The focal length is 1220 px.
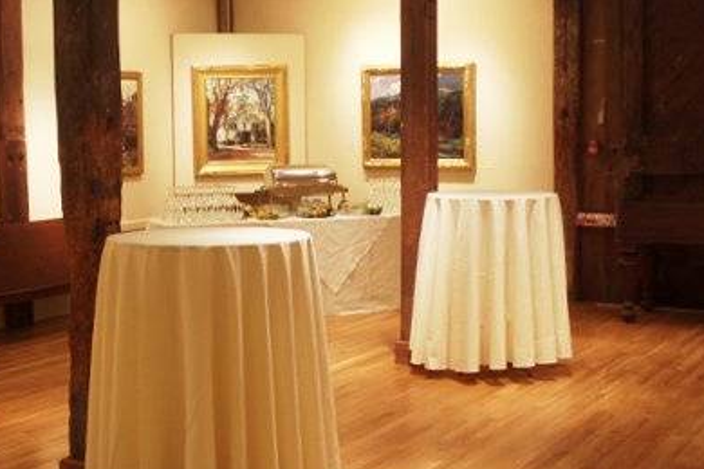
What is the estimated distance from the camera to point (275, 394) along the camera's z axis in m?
4.40

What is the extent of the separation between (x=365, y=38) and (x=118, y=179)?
636 centimetres

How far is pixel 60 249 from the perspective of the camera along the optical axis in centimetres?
901

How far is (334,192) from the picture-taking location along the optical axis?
9776 millimetres

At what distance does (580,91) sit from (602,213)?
3.35 ft

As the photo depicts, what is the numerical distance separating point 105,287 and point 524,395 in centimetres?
291

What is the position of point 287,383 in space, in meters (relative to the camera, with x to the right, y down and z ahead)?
(-0.23, 0.54, 4.43)

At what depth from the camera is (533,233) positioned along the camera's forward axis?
22.5ft

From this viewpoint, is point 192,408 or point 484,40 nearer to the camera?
point 192,408

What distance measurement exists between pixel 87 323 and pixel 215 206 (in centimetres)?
513

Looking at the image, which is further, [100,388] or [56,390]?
[56,390]

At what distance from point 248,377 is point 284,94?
6.90 meters

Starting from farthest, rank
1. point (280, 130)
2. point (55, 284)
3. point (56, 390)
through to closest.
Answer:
point (280, 130) → point (55, 284) → point (56, 390)

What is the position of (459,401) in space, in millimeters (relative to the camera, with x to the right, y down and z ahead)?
(568, 883, 6477)

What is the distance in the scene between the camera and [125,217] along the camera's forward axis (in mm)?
10402

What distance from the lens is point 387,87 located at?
426 inches

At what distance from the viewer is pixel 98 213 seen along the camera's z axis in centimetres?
474

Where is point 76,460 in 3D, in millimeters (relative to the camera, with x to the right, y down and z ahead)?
(-1105, 909, 4913)

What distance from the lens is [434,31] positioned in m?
7.43

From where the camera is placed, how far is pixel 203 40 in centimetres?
1085

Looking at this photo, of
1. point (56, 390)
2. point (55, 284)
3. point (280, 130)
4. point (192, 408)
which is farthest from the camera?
point (280, 130)

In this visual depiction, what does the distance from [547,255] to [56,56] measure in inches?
128

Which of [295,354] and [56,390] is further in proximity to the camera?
[56,390]
